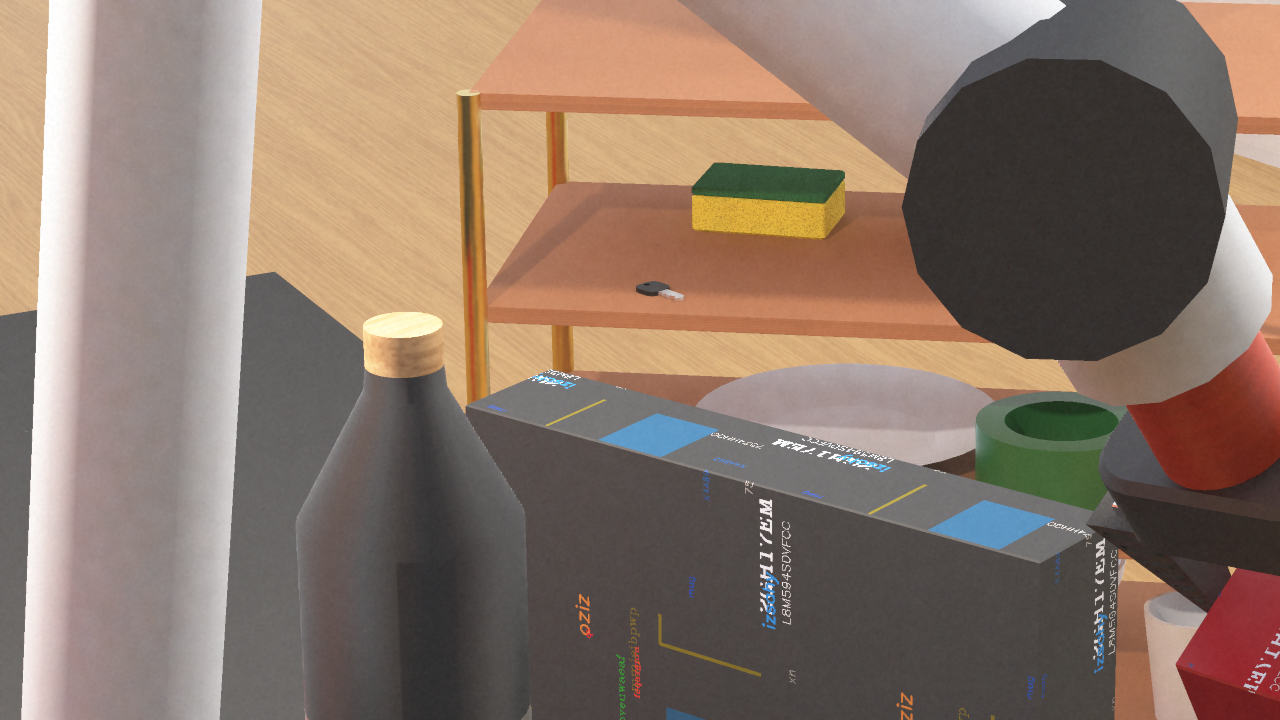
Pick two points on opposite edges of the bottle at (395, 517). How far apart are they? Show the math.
True size ≈ 8.6 cm
Opposite edges: (296, 521), (524, 514)
Size in the image = √((524 − 296)² + (521 − 514)²) = 228 px
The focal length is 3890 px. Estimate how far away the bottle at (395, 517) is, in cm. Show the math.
Distance = focal length × true size / size in the image = 3890 × 8.6 / 228 = 146.7 cm
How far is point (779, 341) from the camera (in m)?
4.23
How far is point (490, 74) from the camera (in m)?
2.53
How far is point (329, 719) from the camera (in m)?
1.48
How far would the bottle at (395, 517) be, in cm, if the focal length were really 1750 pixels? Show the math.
Distance = focal length × true size / size in the image = 1750 × 8.6 / 228 = 66.0 cm
